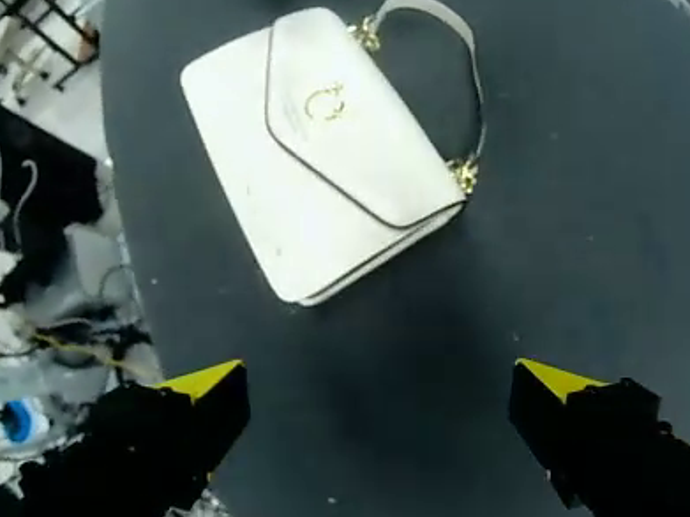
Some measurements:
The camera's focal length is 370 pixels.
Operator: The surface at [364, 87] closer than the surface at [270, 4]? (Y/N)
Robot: Y
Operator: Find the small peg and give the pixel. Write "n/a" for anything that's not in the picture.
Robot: n/a
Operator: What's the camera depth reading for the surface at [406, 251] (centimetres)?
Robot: It's 26.6 cm away.
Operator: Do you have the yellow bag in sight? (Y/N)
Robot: N
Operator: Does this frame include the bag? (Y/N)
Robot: Y
